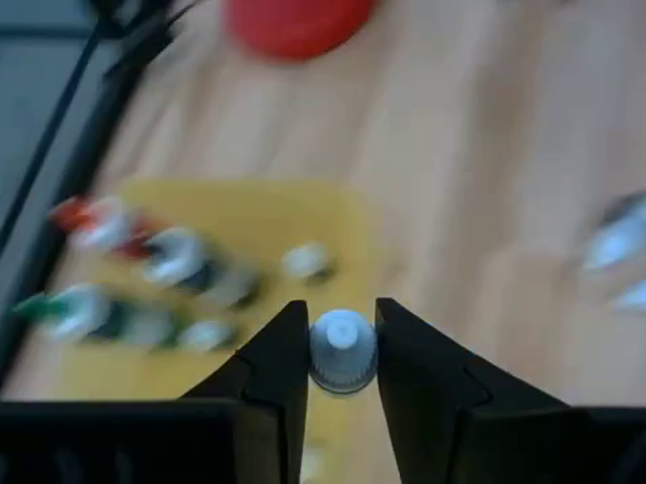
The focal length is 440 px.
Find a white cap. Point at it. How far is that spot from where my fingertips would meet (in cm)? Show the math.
Where the fingertips would meet: at (346, 322), depth ≈ 11.0 cm
White cap: at (343, 338), depth ≈ 9.1 cm
Ahead = object depth − fingertip depth = 9.1 − 11.0 = -1.9 cm
Right of the fingertips ≈ -0.2 cm
Down from the fingertips ≈ 0.0 cm
Distance = √(ahead² + right² + down²) = √((-1.9)² + (-0.2)² + 0.0²) = 1.9 cm
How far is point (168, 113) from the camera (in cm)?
41.0
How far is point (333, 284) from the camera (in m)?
0.303
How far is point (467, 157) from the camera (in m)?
0.298
